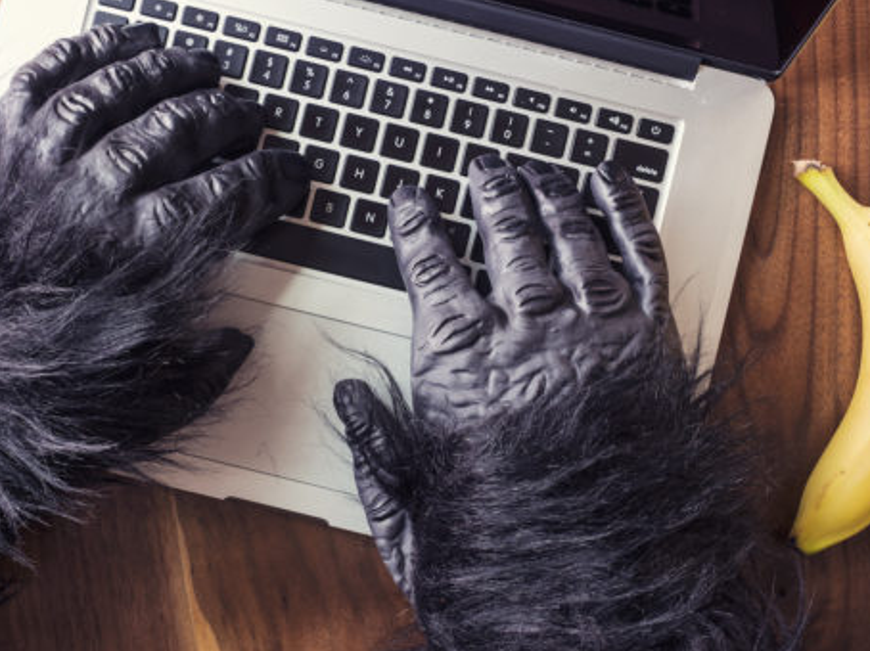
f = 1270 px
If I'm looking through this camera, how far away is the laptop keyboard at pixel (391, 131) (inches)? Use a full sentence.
Along the camera's viewing axis, the laptop keyboard at pixel (391, 131) is 22.6 inches out.

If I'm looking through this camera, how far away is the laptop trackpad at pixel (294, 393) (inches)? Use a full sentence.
Along the camera's viewing axis, the laptop trackpad at pixel (294, 393) is 22.1 inches out.

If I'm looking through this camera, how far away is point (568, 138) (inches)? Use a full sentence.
Along the camera's viewing axis, point (568, 138) is 22.7 inches out.

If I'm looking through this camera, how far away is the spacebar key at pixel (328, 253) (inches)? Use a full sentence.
Along the camera's viewing axis, the spacebar key at pixel (328, 253) is 22.3 inches out.

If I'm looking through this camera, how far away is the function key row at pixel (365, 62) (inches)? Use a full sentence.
Along the camera's viewing axis, the function key row at pixel (365, 62) is 22.8 inches out.

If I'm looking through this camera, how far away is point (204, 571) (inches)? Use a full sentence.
Along the camera's viewing axis, point (204, 571) is 22.6 inches out.

